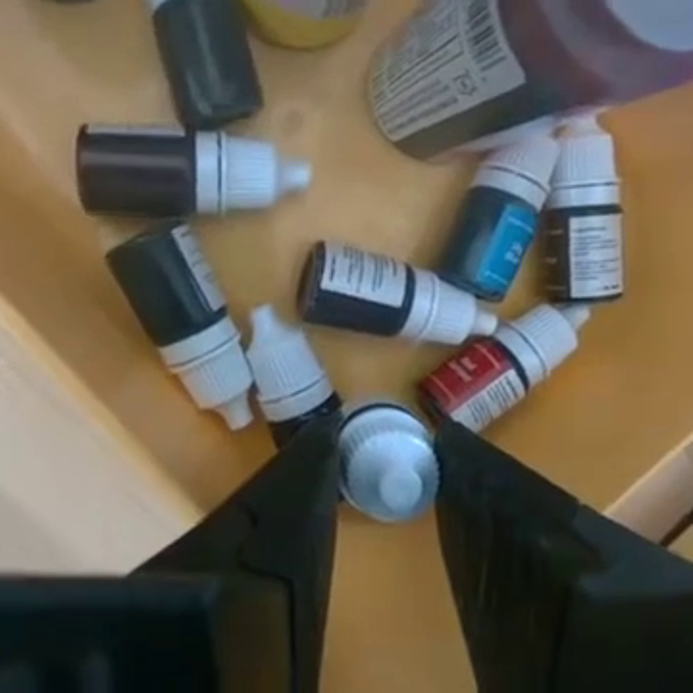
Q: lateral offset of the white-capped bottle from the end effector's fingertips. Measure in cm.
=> Lining my fingers up with the white-capped bottle takes a sideways move of 0.2 cm left.
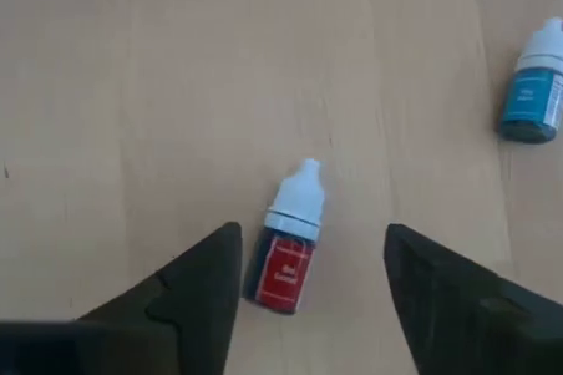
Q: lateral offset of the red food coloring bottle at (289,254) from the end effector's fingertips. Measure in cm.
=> Lining my fingers up with the red food coloring bottle at (289,254) takes a sideways move of 0.6 cm left.
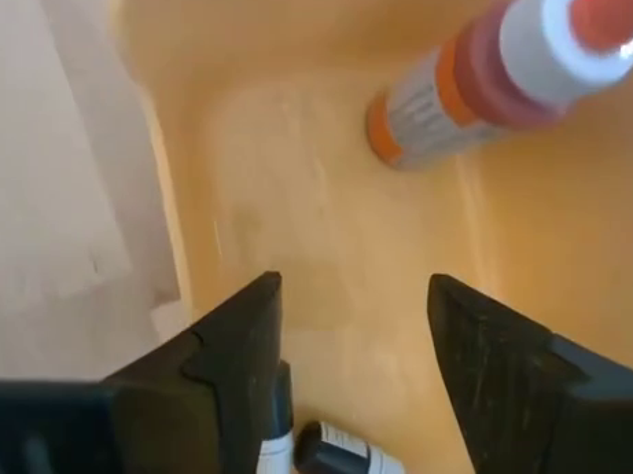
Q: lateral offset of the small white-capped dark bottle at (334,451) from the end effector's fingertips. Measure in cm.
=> Lining my fingers up with the small white-capped dark bottle at (334,451) takes a sideways move of 0.3 cm left.
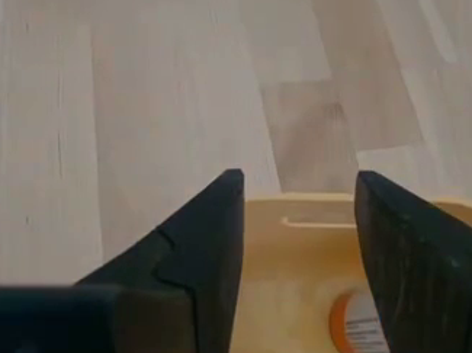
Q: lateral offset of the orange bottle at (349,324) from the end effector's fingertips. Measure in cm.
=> Lining my fingers up with the orange bottle at (349,324) takes a sideways move of 3.3 cm right.
